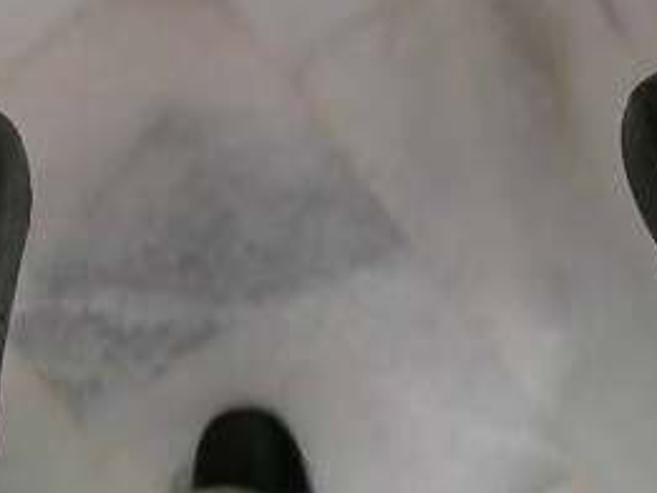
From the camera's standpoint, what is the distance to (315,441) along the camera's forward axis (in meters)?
0.650

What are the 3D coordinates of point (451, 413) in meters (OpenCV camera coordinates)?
(0.076, 0.104, 0.658)

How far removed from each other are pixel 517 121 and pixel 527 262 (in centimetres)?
9.3

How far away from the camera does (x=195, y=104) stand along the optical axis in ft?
2.185

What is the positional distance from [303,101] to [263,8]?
0.069 meters

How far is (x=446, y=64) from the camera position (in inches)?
26.73

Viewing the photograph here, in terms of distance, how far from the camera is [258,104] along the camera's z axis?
66.9cm

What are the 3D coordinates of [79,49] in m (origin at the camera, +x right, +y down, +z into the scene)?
(-0.167, -0.132, 0.666)

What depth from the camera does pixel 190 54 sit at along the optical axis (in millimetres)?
669

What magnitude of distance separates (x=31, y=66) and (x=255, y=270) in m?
0.203

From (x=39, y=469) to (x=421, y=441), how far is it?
9.41 inches

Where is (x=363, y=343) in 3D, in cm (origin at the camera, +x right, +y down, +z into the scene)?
(2.1, 6.0, 65.8)

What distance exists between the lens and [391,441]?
0.654 meters

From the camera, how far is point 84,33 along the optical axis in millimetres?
667

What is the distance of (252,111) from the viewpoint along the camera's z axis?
66.8 centimetres

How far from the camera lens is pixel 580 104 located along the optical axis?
27.00 inches

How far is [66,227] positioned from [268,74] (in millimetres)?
166

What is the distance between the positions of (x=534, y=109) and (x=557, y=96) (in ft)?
0.057
